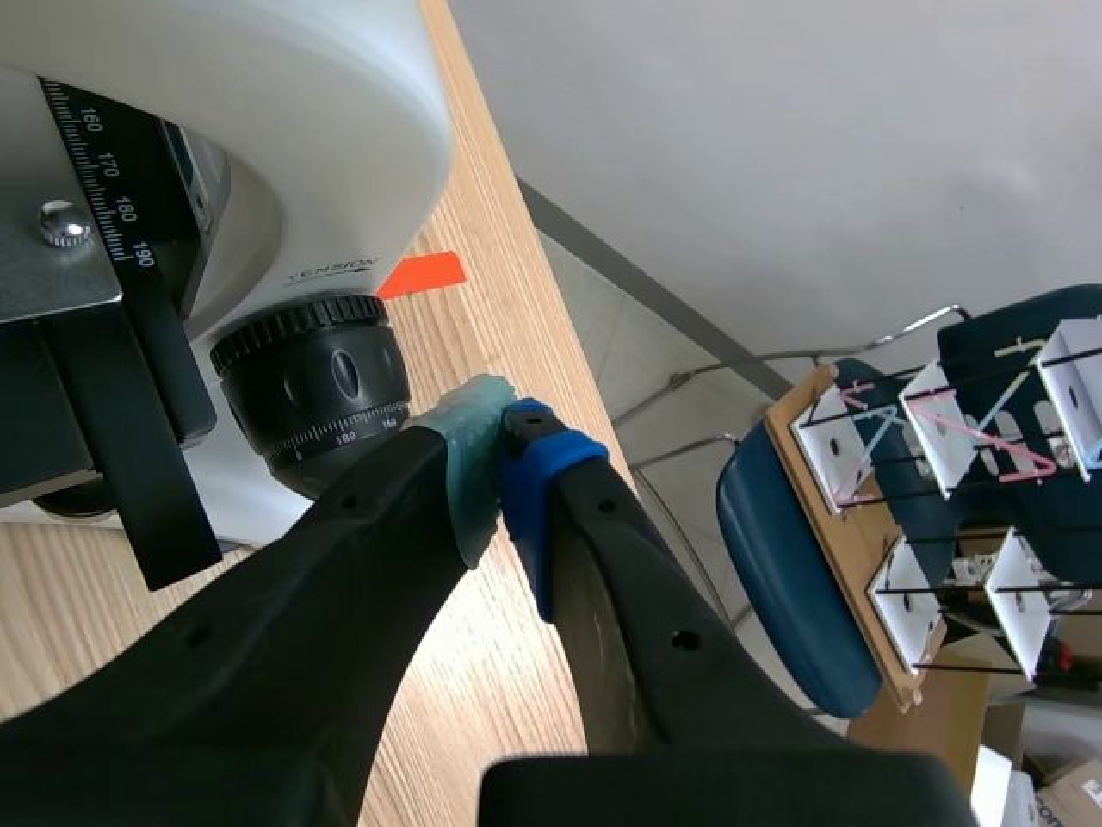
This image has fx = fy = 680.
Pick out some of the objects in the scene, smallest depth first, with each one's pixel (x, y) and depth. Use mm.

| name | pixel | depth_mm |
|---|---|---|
| white microscope | [205, 205] | 152 |
| orange tape strip | [431, 271] | 395 |
| blue chair | [782, 569] | 970 |
| blue chair | [966, 348] | 983 |
| blue chair | [915, 516] | 1152 |
| cardboard box | [947, 722] | 1526 |
| cardboard box | [1002, 726] | 1646 |

